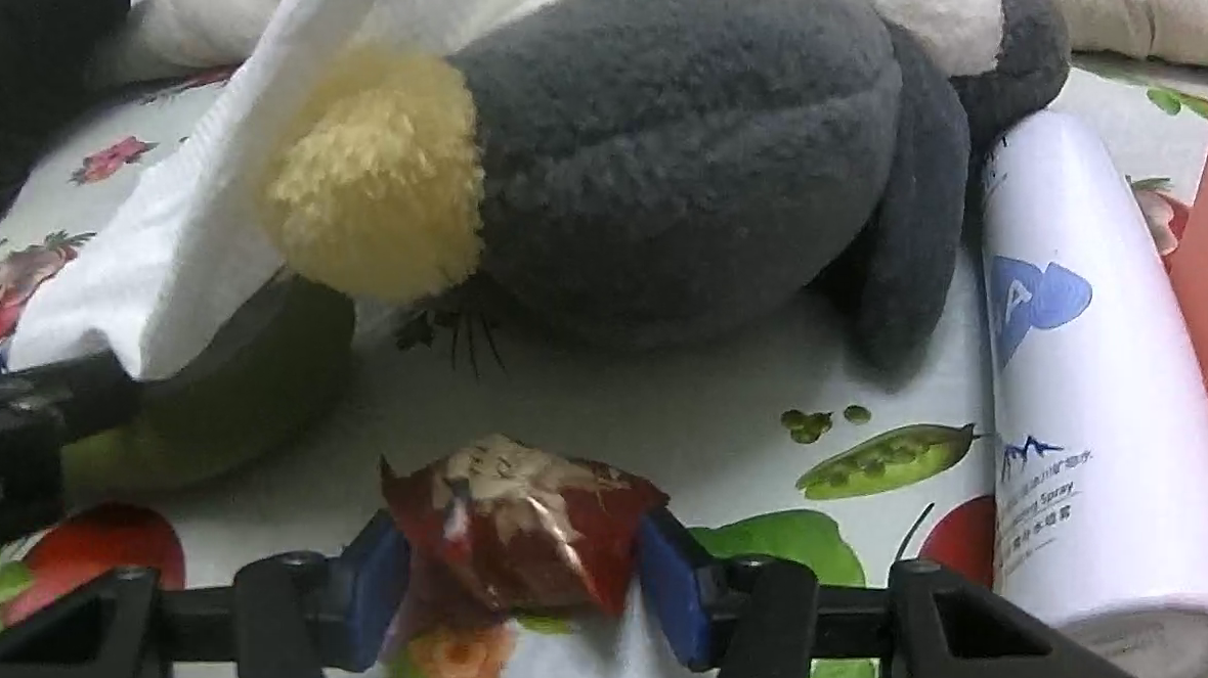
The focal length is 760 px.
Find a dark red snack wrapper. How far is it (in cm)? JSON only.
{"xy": [528, 531], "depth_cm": 14.6}
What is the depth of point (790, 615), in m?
0.088
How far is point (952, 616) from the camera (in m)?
0.084
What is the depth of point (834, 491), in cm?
18.1
